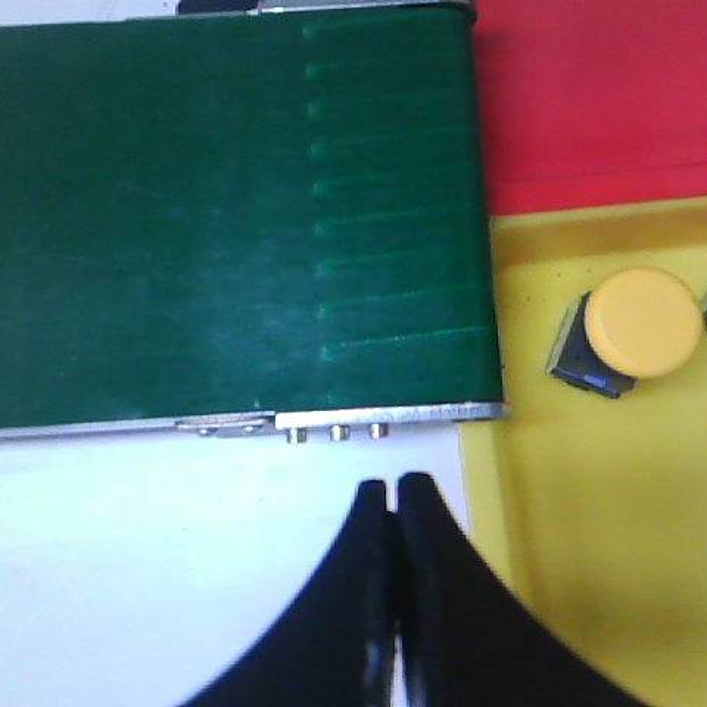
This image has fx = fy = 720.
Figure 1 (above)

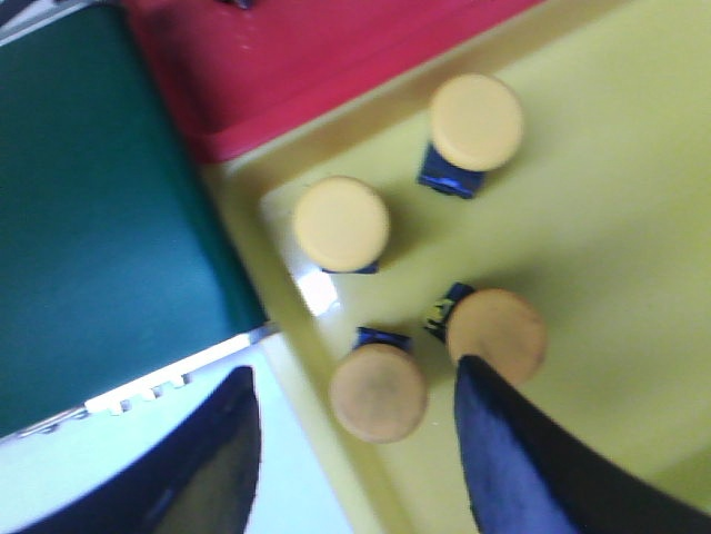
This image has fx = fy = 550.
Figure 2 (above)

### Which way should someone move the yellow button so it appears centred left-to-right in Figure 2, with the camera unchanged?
Left

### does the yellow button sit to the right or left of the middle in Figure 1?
Right

